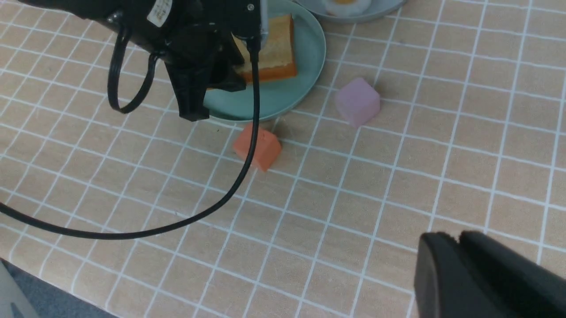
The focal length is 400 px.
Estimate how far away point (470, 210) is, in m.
0.395
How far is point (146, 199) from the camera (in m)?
0.479
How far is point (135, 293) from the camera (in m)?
0.433
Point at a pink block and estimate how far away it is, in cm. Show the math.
Position in the image: (356, 96)
Endpoints: (345, 86), (371, 118)
Size in pixels = sqrt((371 - 345)**2 + (118 - 86)**2) = 41 px
Real size ~ 4.7 cm
Depth = focal length * real size / size in pixels = 400 * 4.7 / 41 = 45.9 cm
